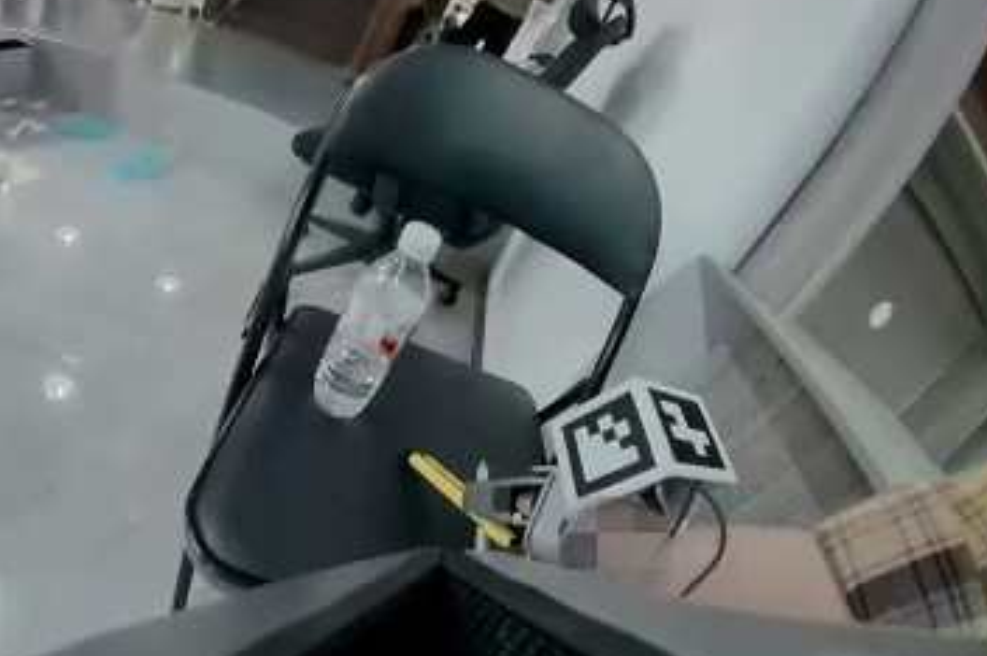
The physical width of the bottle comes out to 63 mm.
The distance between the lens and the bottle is 370 mm.
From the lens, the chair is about 377 mm away.
